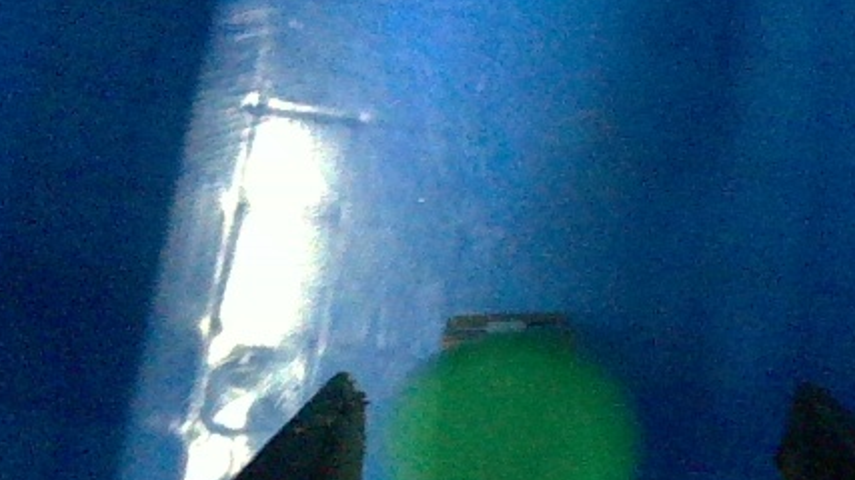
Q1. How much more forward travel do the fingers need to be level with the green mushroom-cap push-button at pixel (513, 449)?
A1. ~0.2 in

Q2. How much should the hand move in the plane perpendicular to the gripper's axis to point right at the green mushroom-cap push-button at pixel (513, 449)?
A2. left by 0.3 in, then down by 0.6 in

